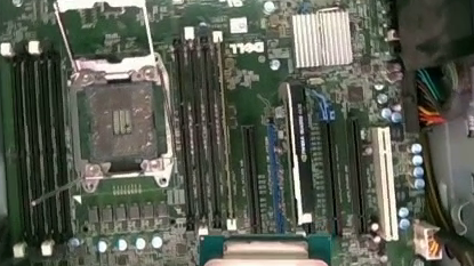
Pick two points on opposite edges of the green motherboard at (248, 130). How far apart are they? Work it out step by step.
True size: about 30.3 cm
Edges: (5, 148), (401, 120)
Size in pixels = sqrt((401 - 5)^2 + (148 - 120)^2) = 397 px
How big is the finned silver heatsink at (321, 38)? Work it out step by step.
True size: about 4.4 cm
Edges: (293, 40), (350, 36)
Size in pixels = sqrt((350 - 293)^2 + (40 - 36)^2) = 57 px
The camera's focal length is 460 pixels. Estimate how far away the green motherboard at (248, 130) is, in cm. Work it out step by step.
Depth = focal length * true size / size in pixels = 460 * 30.3 / 397 = 35.1 cm
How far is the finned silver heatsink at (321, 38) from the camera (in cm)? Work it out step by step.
Depth = focal length * true size / size in pixels = 460 * 4.4 / 57 = 35.5 cm
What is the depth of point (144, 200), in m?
0.346
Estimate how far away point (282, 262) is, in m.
0.147
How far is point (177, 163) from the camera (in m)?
0.348
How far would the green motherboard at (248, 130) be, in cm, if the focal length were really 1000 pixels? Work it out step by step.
Depth = focal length * true size / size in pixels = 1000 * 30.3 / 397 = 76.3 cm
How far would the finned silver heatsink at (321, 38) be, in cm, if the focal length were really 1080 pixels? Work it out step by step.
Depth = focal length * true size / size in pixels = 1080 * 4.4 / 57 = 83.4 cm
